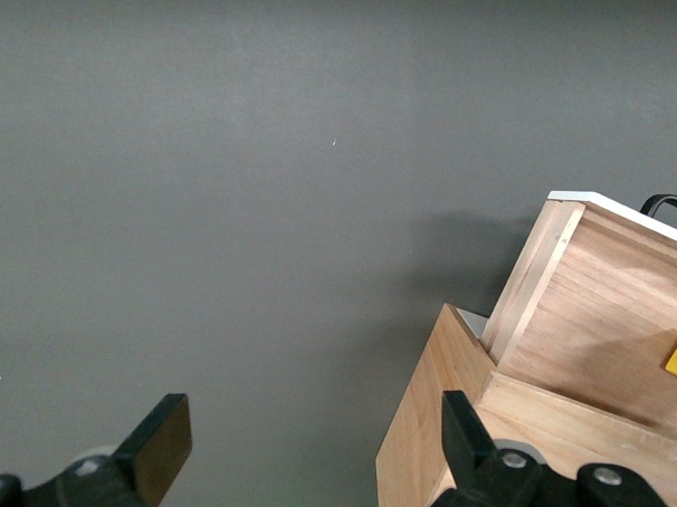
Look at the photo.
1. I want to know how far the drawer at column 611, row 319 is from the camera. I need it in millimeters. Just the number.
443
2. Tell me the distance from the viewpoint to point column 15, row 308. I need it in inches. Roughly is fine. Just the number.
24
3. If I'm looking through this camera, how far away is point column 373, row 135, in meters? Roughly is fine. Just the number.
0.54
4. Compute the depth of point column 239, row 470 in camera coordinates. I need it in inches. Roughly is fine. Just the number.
25
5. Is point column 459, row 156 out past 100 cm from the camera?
No.
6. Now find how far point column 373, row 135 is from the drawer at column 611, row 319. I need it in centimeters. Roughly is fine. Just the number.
34
